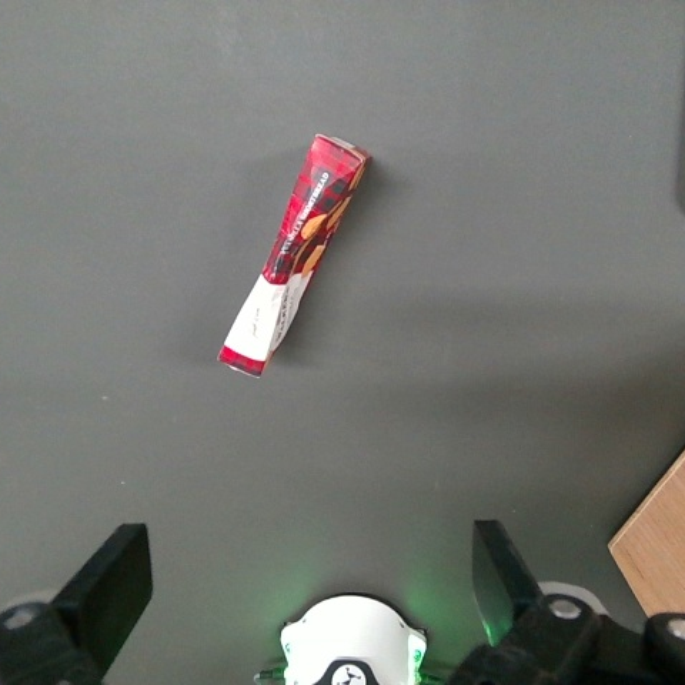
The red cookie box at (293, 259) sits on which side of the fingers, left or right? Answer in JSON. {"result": "left"}
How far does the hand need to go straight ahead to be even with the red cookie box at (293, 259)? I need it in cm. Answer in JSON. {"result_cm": 29.9}
